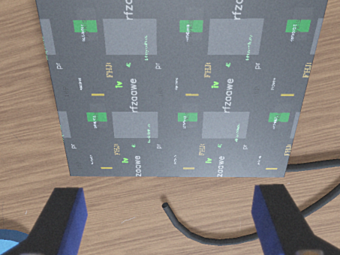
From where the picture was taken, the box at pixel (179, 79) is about 21.3 cm away.
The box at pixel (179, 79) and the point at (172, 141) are 4.7 cm apart.
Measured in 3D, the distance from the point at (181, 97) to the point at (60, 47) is 8.0 cm.
